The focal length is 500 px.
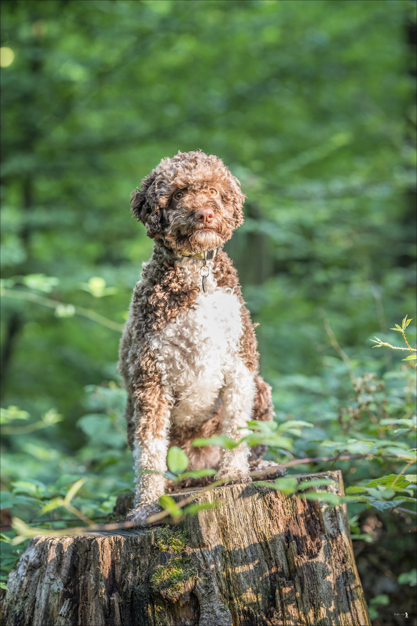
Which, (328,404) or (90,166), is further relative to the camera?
(90,166)

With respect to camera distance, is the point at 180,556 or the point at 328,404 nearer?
the point at 180,556

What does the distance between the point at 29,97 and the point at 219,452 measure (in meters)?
7.33

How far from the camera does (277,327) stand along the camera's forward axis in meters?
10.7

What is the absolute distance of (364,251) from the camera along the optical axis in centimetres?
1260

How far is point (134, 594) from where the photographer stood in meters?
2.51

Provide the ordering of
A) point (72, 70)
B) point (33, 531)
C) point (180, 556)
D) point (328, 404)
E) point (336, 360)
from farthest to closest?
point (72, 70) → point (336, 360) → point (328, 404) → point (180, 556) → point (33, 531)

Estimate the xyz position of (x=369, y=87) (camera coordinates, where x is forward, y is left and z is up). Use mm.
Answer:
(12953, -4189, 5859)

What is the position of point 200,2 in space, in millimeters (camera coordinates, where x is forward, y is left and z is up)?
(8188, 138, 5092)

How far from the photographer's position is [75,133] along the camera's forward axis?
9.32 meters

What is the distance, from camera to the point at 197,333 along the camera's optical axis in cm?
287

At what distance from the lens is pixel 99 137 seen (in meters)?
8.94

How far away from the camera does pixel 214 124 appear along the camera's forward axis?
888cm

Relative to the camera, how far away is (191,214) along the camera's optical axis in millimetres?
2689

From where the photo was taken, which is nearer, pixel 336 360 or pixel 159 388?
pixel 159 388

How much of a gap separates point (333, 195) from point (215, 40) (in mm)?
3793

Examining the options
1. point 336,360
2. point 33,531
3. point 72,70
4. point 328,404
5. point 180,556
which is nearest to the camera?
point 33,531

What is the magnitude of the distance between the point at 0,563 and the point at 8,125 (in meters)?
8.00

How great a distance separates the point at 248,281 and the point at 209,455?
22.1 feet

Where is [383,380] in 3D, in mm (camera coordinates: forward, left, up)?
(4352, -1524, -589)

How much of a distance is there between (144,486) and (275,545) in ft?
2.66

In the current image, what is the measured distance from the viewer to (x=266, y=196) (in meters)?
7.79

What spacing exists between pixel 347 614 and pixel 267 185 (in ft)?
22.2
